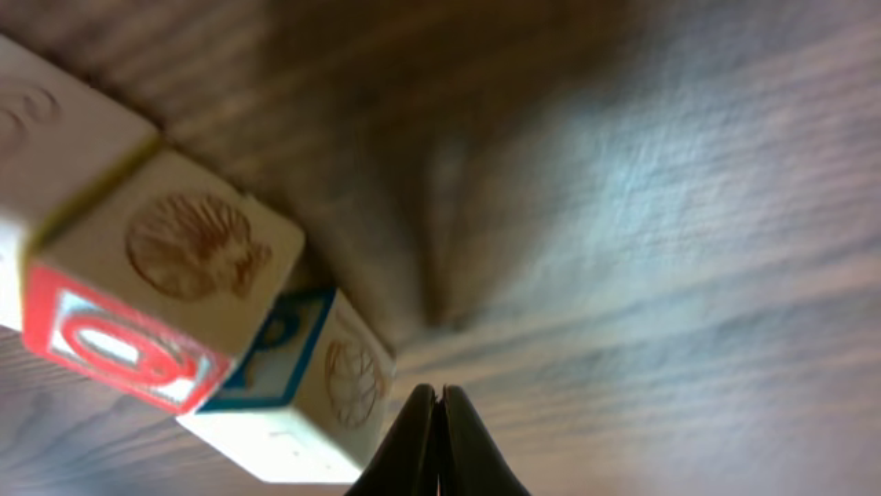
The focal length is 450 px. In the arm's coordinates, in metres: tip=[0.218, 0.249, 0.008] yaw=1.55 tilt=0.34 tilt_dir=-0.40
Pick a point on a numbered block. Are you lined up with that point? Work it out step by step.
Numbered block: at (157, 276)
Going straight down, the gripper lands at: (446, 340)
Gap right in the image: about -0.042 m
Gap up in the image: about 0.040 m
Image right, in the arm's axes = (cos(yaw), sin(yaw)) = (cos(1.55), sin(1.55)) = (0.021, 1.000)
Image up, in the arm's axes = (-sin(yaw), cos(yaw)) = (-1.000, 0.021)
Move = gap right * image right + gap up * image up = -0.042 * (0.021, 1.000) + 0.040 * (-1.000, 0.021) = (-0.041, -0.041) m
New position = tip + move = (0.218, 0.249) + (-0.041, -0.041) = (0.177, 0.208) m
Length of the move = sqrt((-0.041)^2 + (-0.041)^2) = 0.058 m
Lined up (within 0.02 m)? 0.058 >= 0.02, so no
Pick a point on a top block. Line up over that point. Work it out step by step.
Top block: at (72, 137)
Going straight down, the gripper lands at: (446, 340)
Gap right in the image: about -0.057 m
Gap up in the image: about 0.057 m
Image right, in the arm's axes = (cos(yaw), sin(yaw)) = (cos(1.55), sin(1.55)) = (0.021, 1.000)
Image up, in the arm's axes = (-sin(yaw), cos(yaw)) = (-1.000, 0.021)
Move = gap right * image right + gap up * image up = -0.057 * (0.021, 1.000) + 0.057 * (-1.000, 0.021) = (-0.058, -0.056) m
New position = tip + move = (0.218, 0.249) + (-0.058, -0.056) = (0.160, 0.193) m
Length of the move = sqrt((-0.058)^2 + (-0.056)^2) = 0.081 m
Lined up to begin with (within 0.02 m)? 0.081 >= 0.02, so no
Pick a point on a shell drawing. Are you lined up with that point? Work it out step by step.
Shell drawing: at (194, 254)
Going straight down, the gripper lands at: (446, 340)
Gap right in the image: about -0.040 m
Gap up in the image: about 0.040 m
Image right, in the arm's axes = (cos(yaw), sin(yaw)) = (cos(1.55), sin(1.55)) = (0.021, 1.000)
Image up, in the arm's axes = (-sin(yaw), cos(yaw)) = (-1.000, 0.021)
Move = gap right * image right + gap up * image up = -0.040 * (0.021, 1.000) + 0.040 * (-1.000, 0.021) = (-0.041, -0.039) m
New position = tip + move = (0.218, 0.249) + (-0.041, -0.039) = (0.177, 0.210) m
Length of the move = sqrt((-0.041)^2 + (-0.039)^2) = 0.057 m
Lined up (within 0.02 m)? 0.057 >= 0.02, so no
